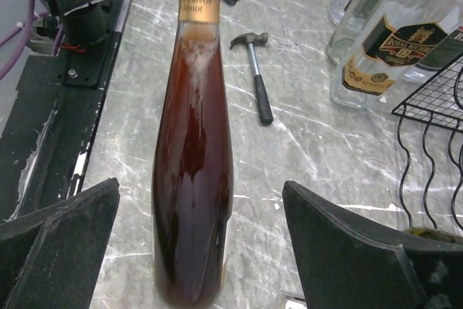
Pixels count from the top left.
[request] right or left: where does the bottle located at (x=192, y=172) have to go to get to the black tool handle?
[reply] right
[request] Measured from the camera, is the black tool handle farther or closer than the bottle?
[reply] farther
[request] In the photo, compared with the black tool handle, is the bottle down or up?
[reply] down
